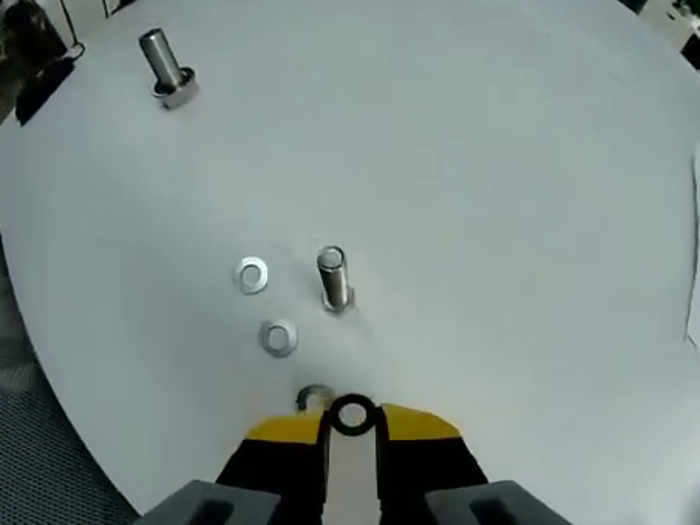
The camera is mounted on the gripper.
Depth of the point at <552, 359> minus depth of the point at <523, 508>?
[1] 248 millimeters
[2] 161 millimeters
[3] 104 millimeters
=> 3
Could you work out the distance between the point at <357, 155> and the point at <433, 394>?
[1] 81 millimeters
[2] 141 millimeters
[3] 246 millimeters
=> 2
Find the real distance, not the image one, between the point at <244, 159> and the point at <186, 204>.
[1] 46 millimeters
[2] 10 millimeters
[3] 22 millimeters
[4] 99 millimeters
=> 1
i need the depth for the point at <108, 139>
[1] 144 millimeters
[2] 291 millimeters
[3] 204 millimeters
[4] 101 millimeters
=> 3
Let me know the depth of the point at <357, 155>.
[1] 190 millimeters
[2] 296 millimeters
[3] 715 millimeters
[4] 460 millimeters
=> 1
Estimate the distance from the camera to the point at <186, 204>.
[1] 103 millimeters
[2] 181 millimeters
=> 2
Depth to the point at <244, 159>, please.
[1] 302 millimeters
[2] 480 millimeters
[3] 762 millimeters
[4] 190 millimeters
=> 4
